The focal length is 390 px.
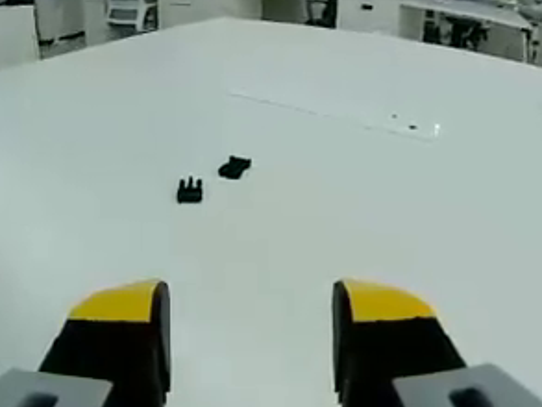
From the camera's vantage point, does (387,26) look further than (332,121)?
Yes

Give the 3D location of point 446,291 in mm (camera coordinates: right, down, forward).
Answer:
(116, 63, 242)

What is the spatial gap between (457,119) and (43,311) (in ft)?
1.810

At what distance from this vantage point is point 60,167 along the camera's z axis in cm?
35.0

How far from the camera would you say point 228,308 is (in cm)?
22.9

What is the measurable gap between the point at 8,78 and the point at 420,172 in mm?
712

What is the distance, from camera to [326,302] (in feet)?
0.774

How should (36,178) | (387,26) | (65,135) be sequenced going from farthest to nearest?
1. (387,26)
2. (65,135)
3. (36,178)

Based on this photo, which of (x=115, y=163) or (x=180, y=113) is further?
(x=180, y=113)

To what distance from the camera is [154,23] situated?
3.043 m

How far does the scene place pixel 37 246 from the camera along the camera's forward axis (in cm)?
25.1

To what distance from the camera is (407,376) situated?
73 mm

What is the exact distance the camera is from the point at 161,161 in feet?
1.242

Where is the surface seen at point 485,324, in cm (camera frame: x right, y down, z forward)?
(13.3, 8.2, 21.5)

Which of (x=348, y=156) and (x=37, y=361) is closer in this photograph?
(x=37, y=361)

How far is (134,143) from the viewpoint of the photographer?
1.342ft

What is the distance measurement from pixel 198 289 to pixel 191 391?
75 mm

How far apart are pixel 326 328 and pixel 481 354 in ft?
0.310

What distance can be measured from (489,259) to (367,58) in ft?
1.881

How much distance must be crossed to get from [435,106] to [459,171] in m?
0.203

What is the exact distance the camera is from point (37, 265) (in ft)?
0.773

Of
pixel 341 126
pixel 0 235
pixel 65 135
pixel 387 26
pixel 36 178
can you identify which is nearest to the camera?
pixel 0 235

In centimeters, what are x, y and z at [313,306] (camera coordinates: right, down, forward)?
(2.6, 6.3, 23.3)
